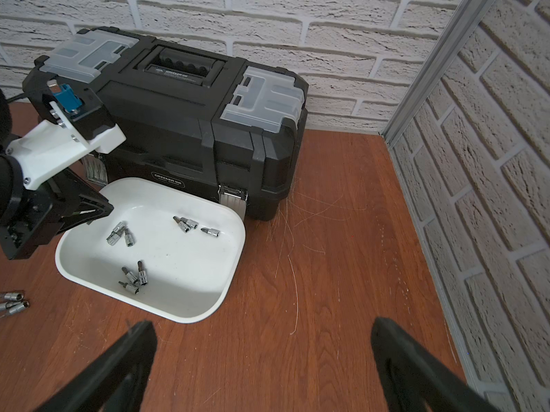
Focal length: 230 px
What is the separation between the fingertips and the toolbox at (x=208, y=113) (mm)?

278 millimetres

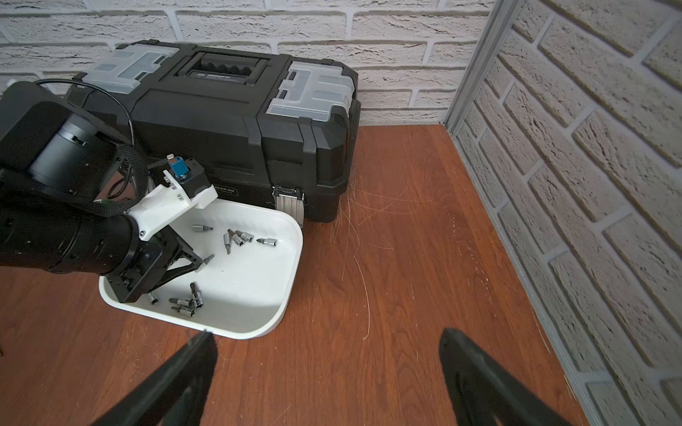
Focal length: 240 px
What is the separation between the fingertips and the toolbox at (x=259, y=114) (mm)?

273 millimetres

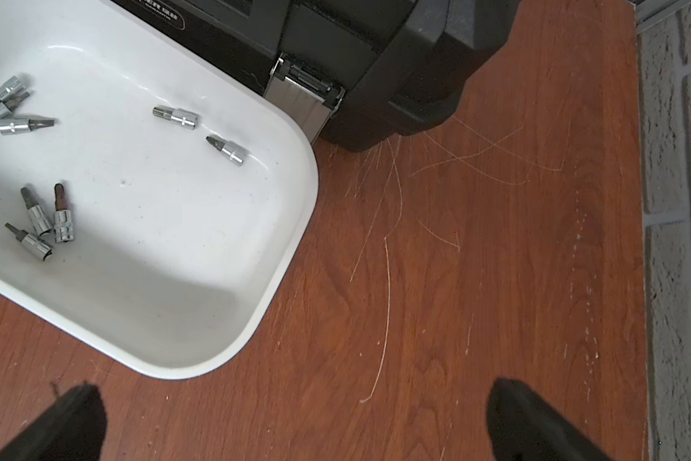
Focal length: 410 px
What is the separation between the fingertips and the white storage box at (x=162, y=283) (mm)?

213 millimetres

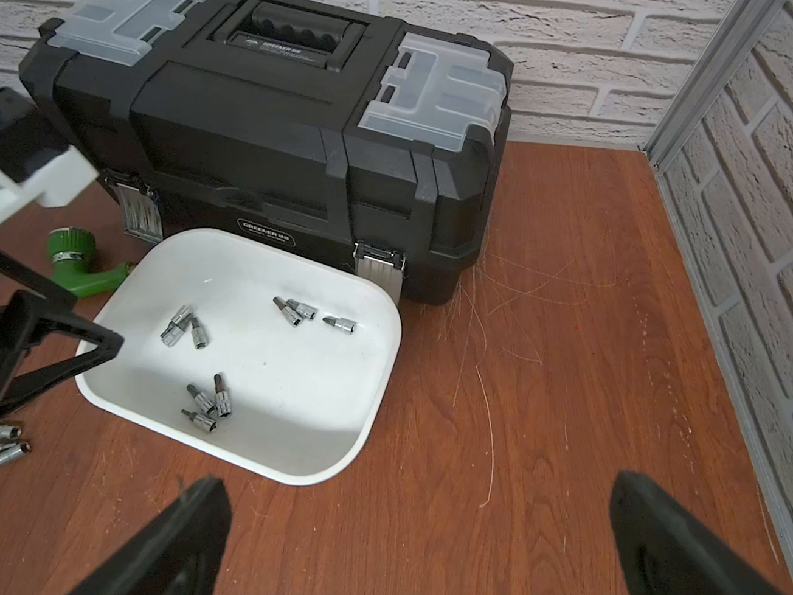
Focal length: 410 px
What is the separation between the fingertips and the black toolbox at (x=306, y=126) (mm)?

275 millimetres

